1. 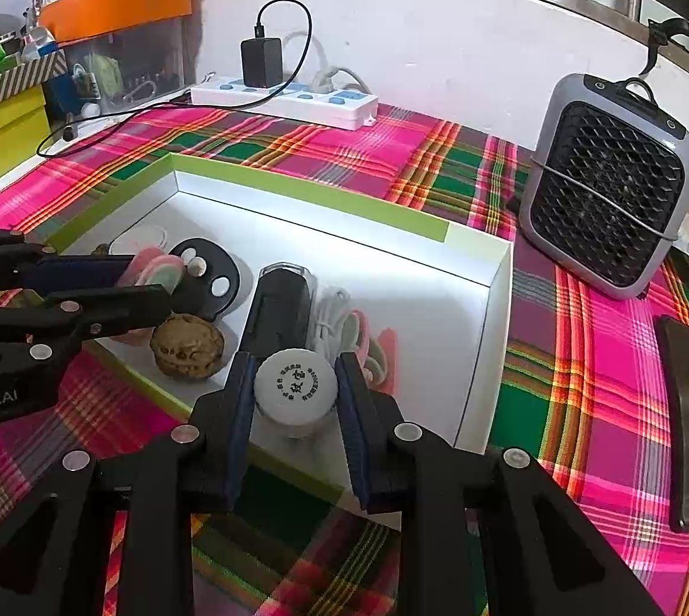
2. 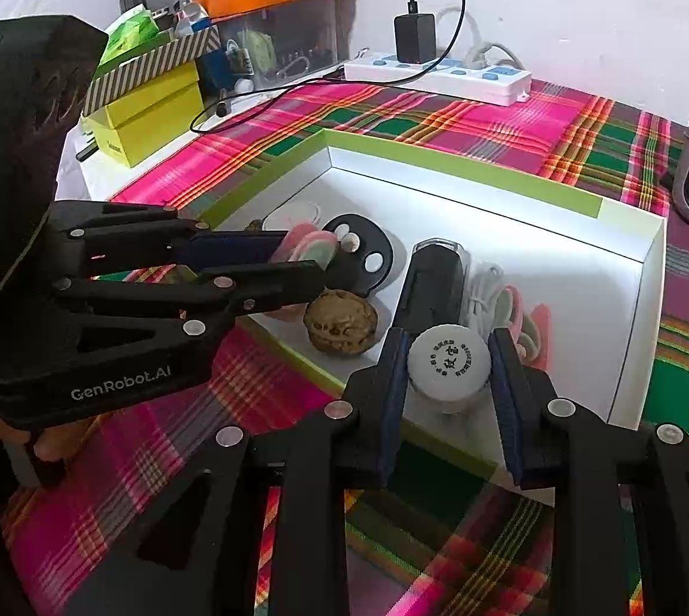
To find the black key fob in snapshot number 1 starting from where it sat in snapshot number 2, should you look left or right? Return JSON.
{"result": "left"}
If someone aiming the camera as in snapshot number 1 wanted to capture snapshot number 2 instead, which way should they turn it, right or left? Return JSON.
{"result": "left"}
